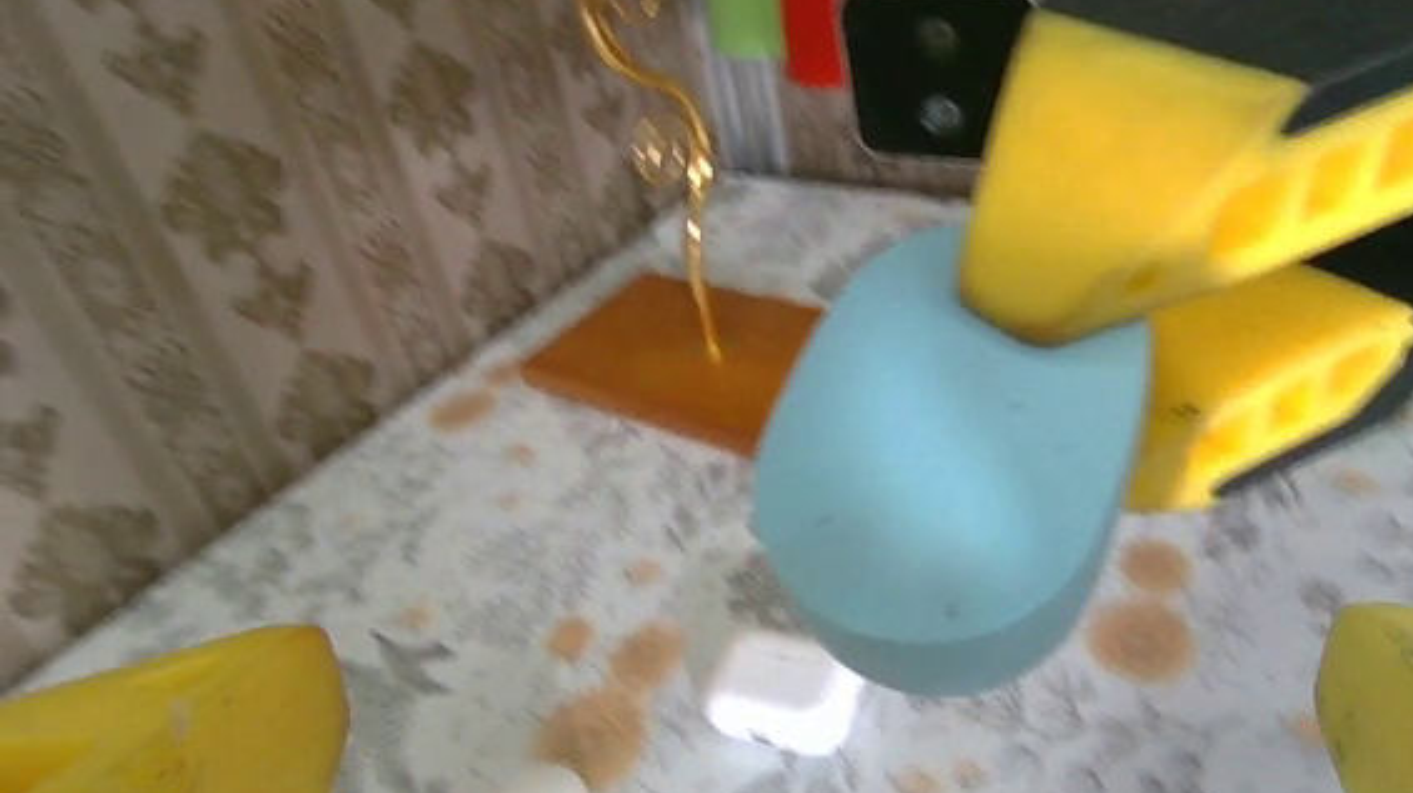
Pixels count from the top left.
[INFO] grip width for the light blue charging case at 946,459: 39 millimeters
